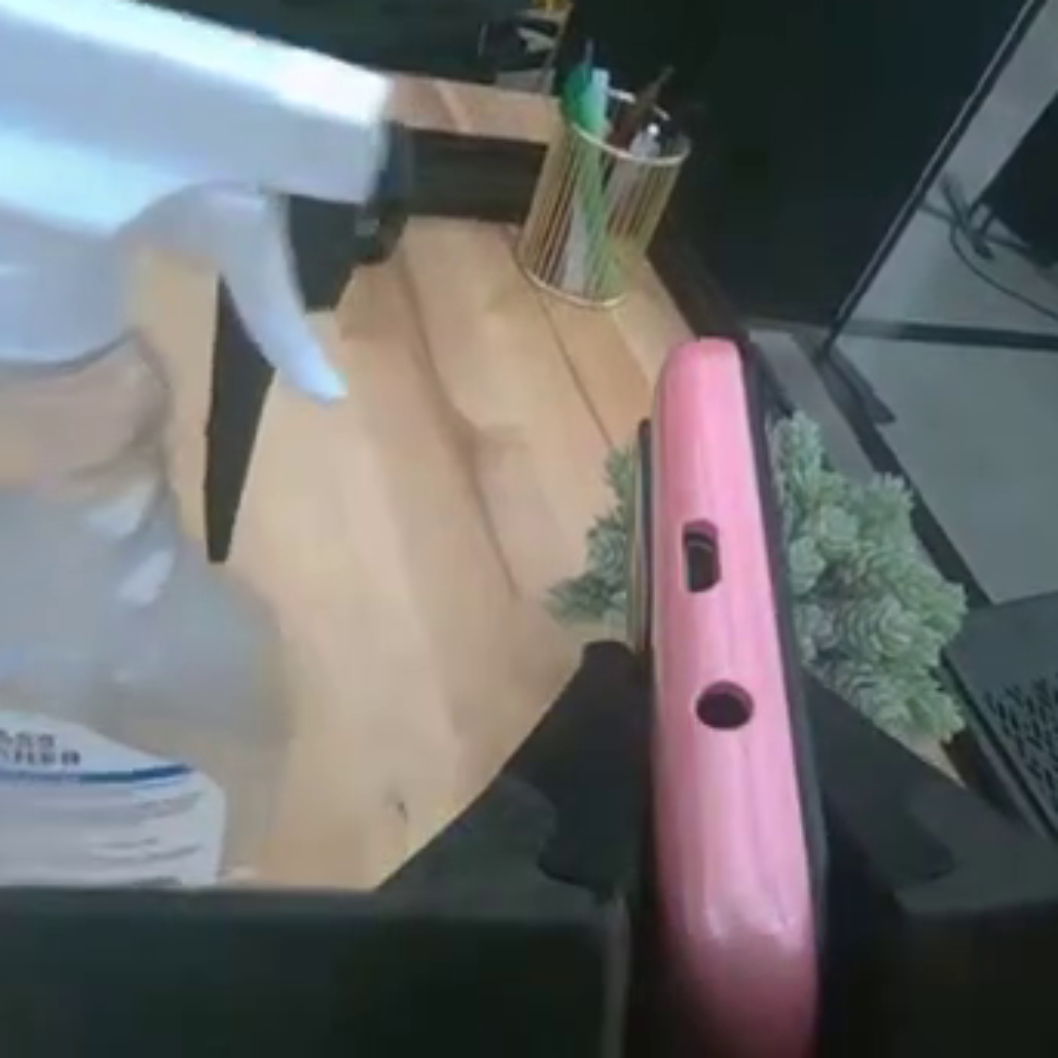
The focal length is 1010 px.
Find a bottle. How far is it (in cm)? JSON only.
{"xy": [78, 158], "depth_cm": 15.1}
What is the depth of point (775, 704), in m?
0.071
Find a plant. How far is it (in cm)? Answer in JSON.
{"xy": [874, 609], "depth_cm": 32.0}
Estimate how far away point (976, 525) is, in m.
1.773
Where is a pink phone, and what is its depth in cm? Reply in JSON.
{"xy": [738, 825], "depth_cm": 6.4}
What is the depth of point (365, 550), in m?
0.439
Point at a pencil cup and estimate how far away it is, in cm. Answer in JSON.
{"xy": [599, 183], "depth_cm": 57.7}
